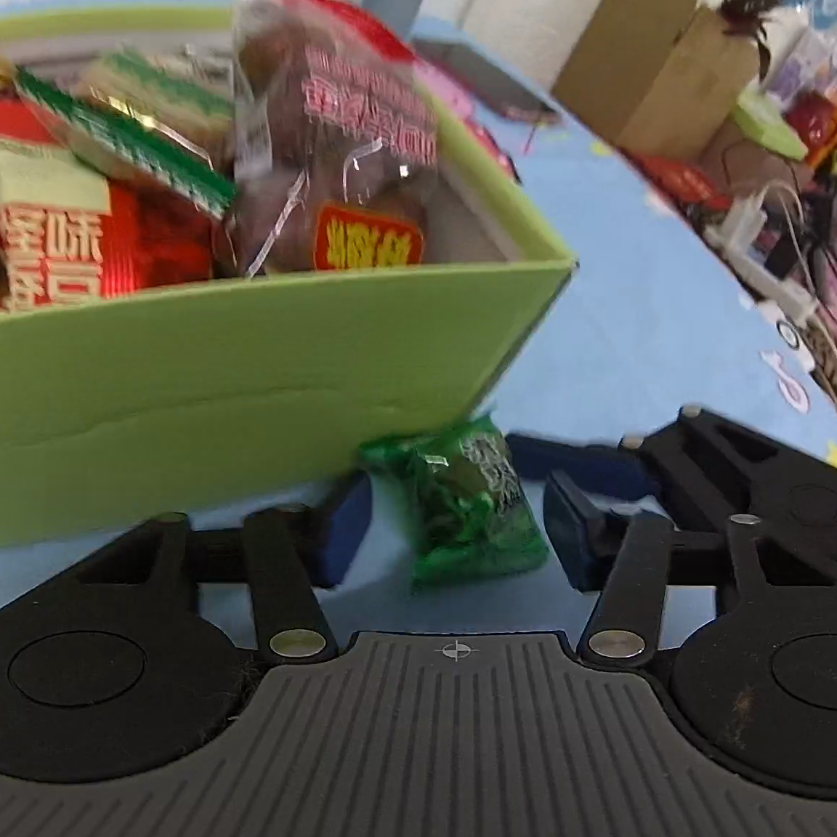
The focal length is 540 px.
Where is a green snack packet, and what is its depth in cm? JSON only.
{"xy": [478, 527], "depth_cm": 15.0}
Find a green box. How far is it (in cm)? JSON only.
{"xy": [70, 419], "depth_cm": 8.4}
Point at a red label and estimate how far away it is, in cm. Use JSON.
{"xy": [352, 236], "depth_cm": 12.7}
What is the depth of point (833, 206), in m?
0.691
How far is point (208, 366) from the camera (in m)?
0.094
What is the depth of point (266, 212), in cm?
11.1
